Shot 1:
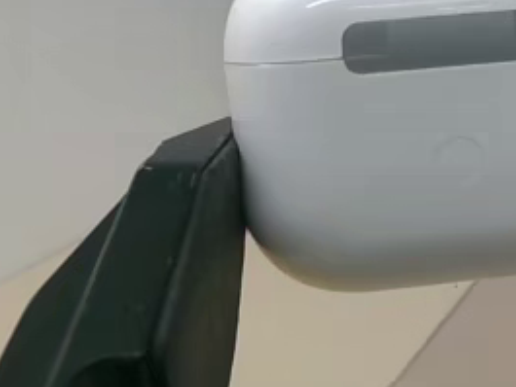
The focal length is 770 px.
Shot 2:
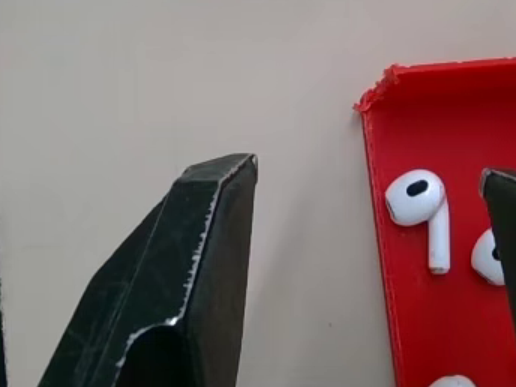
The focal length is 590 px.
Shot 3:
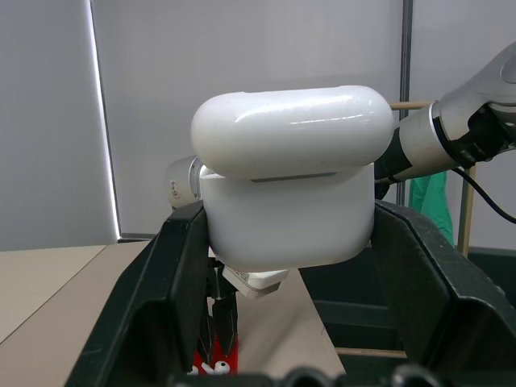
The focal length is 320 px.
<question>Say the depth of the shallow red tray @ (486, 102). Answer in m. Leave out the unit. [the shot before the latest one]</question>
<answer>0.170</answer>
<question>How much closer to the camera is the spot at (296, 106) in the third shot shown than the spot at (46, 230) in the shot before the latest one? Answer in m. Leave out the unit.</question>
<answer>0.090</answer>
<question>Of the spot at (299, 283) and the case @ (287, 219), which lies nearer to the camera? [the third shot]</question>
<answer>case @ (287, 219)</answer>
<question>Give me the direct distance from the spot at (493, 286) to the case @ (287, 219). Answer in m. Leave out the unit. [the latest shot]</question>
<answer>0.048</answer>
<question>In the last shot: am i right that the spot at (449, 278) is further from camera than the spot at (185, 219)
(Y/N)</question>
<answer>N.</answer>
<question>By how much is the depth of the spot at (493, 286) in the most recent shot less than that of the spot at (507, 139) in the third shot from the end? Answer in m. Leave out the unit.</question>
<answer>0.025</answer>
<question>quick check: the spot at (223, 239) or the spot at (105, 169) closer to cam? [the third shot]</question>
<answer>spot at (223, 239)</answer>
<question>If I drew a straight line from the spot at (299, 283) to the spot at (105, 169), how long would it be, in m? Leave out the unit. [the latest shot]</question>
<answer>0.937</answer>
